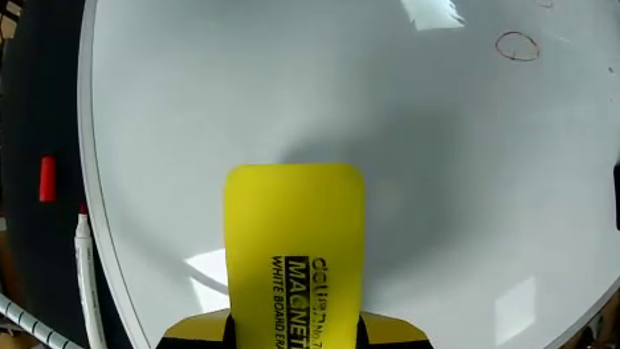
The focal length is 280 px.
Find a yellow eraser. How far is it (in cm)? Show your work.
Pixel: (293, 216)
Edges: (229, 291), (361, 291)
Size in the image = 361 − 229 = 132 px
Real size ≈ 4.4 cm
Distance from the camera = focal length × real size / size in the image = 280 × 4.4 / 132 = 9.3 cm
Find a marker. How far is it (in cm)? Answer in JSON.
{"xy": [84, 252], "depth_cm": 16.2}
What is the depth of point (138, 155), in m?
0.16
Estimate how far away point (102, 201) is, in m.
0.17
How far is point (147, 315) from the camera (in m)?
0.16
